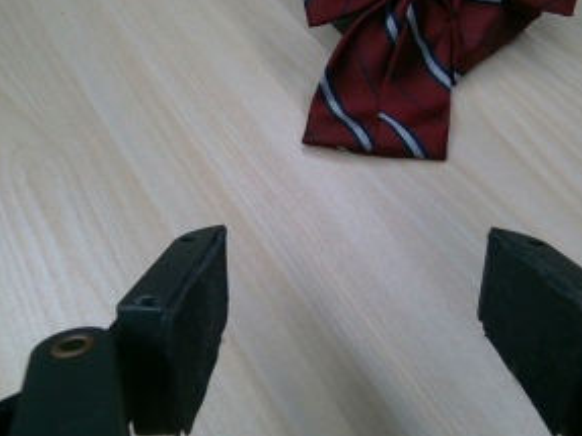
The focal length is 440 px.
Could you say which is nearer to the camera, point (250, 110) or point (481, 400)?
point (481, 400)

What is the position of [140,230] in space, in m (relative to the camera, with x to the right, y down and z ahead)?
(-0.060, 0.005, 0.181)

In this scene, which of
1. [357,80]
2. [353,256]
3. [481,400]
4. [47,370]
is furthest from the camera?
[357,80]

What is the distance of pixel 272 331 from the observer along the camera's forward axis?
0.161m

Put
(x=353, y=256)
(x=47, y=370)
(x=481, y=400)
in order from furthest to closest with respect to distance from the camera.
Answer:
(x=353, y=256), (x=481, y=400), (x=47, y=370)

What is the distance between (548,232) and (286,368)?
11.8cm

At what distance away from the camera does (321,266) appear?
0.171 meters

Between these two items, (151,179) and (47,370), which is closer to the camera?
(47,370)

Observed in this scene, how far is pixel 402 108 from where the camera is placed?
0.196 meters

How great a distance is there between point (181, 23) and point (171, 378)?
0.688 feet

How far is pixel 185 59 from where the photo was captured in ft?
0.726

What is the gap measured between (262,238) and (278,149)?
4.3 centimetres

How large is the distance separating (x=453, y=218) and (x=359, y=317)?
0.189 ft

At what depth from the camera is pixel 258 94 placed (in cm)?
21.0

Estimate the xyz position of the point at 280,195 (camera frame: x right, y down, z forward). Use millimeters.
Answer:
(-4, -9, 186)

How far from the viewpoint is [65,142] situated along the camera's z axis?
202 millimetres

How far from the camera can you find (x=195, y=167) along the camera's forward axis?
7.61 inches

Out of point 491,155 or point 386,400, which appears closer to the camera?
point 386,400

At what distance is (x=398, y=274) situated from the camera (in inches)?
6.63

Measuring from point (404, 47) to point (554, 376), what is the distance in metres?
0.159

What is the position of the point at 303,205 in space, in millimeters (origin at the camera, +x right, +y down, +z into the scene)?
(5, -5, 183)

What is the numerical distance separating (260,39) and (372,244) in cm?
12.3

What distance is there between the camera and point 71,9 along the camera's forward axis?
0.241 metres
